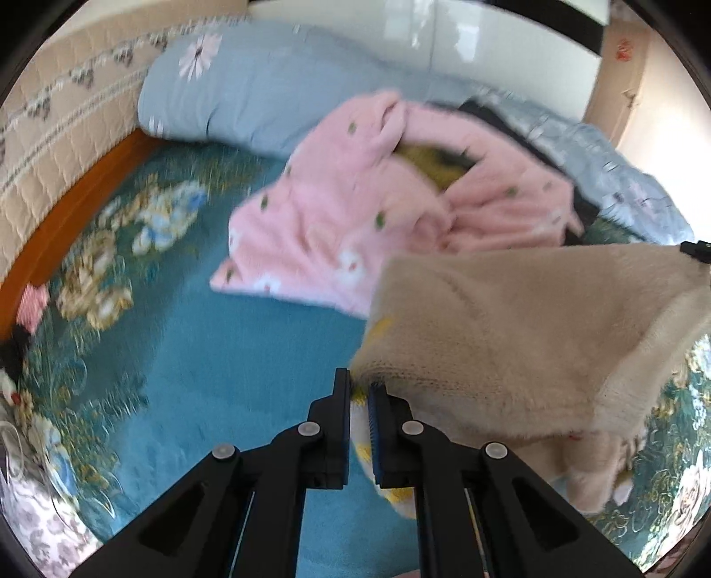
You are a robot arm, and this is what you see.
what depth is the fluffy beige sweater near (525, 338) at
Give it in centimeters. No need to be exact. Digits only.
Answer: 11
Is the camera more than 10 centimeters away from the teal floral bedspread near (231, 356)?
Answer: yep
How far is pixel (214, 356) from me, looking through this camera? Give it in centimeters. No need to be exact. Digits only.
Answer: 29
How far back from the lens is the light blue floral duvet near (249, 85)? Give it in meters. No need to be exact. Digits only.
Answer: 0.45
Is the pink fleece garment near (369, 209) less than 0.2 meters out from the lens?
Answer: nope
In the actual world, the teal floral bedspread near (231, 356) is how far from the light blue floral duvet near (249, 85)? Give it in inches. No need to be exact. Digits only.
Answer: 24
